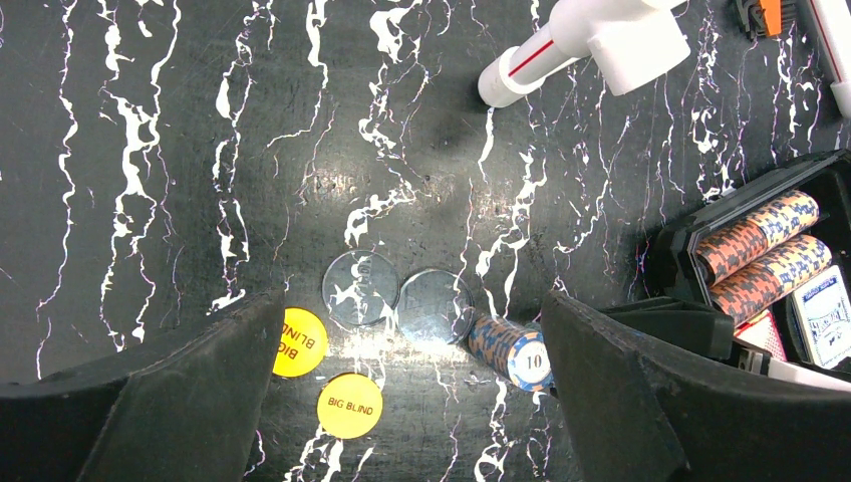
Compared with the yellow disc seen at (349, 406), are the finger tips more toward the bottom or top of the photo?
Top.
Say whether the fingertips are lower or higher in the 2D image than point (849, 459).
Higher.
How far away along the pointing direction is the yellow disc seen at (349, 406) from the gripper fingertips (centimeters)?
3.1 centimeters.
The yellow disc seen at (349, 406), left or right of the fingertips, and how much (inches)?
1.9 inches left.
